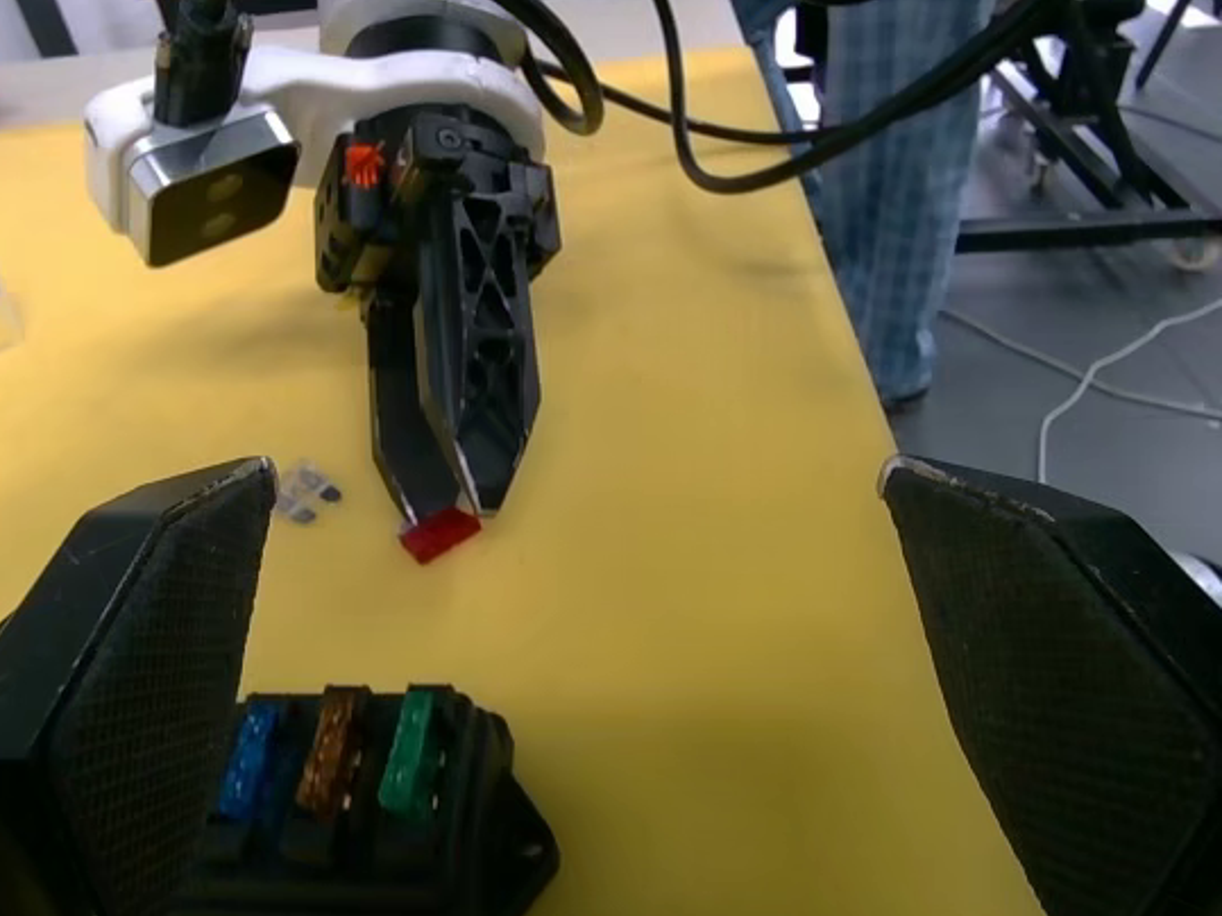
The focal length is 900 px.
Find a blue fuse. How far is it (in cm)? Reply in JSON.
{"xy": [241, 783], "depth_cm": 14.8}
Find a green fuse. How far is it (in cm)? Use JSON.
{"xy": [413, 765], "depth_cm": 13.8}
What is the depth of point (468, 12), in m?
0.253
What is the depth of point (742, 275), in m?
0.315
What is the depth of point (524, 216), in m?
0.232
